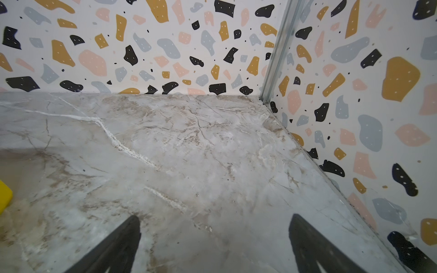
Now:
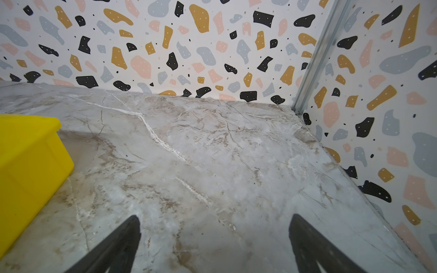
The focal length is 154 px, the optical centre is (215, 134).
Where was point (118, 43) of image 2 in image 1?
[58, 36]
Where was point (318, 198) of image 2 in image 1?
[286, 184]
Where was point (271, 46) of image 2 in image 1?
[235, 37]
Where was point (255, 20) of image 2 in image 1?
[216, 10]
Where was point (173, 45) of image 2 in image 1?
[129, 37]
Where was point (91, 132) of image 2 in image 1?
[35, 148]
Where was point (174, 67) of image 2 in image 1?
[133, 61]
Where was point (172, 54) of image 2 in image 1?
[129, 47]
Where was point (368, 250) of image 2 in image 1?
[328, 224]
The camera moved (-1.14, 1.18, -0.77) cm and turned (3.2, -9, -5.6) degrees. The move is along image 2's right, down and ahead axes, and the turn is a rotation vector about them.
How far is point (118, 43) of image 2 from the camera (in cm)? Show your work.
In image 1: (58, 36)
Lens distortion: small, but non-square pixels can throw off triangulation
Depth ≈ 41.4 cm
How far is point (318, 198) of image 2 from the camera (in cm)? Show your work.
In image 1: (286, 184)
Lens distortion: small
With the camera's turn undone = (286, 184) rotated by (-3.2, 9, 5.6) degrees = (313, 208)
Parallax in y = 208 − 198 = 10 px
Pixels from centre = 208 − 134 = 74 px
Depth = (focal length × move down − pixels from centre × move ahead) / parallax = (154 × 1.18 − 74 × (-0.77)) / 10 = (181.72 − (-56.98)) / 10 = 238.7 / 10 = 23.9 cm
